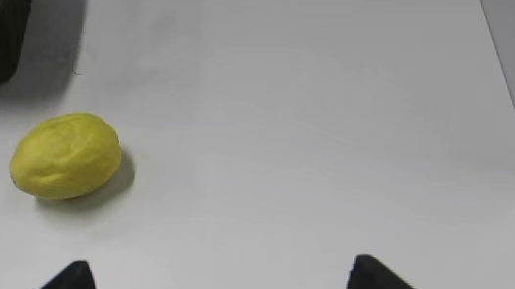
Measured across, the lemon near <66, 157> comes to 80 mm.
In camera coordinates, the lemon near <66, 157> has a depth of 340 mm.
